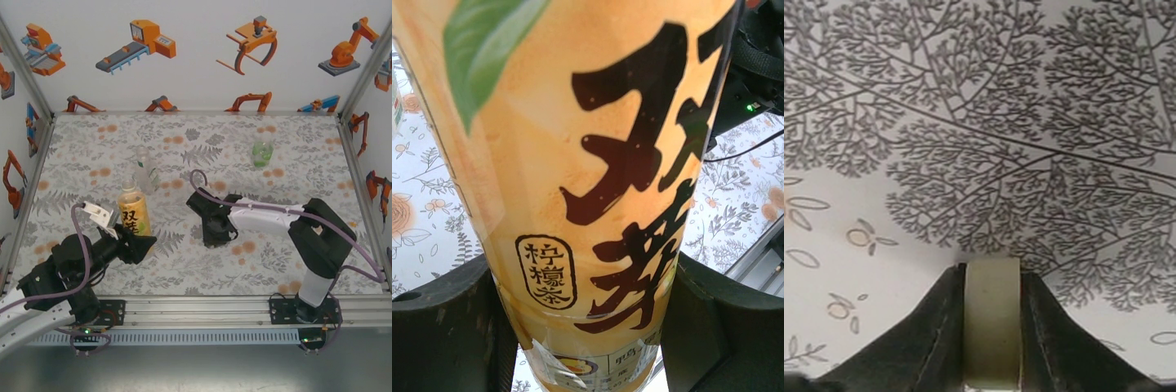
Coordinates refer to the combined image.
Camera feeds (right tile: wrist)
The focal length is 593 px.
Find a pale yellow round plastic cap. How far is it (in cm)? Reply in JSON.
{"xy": [993, 341], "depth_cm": 13.2}
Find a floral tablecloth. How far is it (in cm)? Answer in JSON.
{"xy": [1011, 46], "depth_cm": 11.4}
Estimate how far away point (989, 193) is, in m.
0.135
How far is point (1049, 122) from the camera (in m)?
0.122
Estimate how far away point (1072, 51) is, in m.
0.113
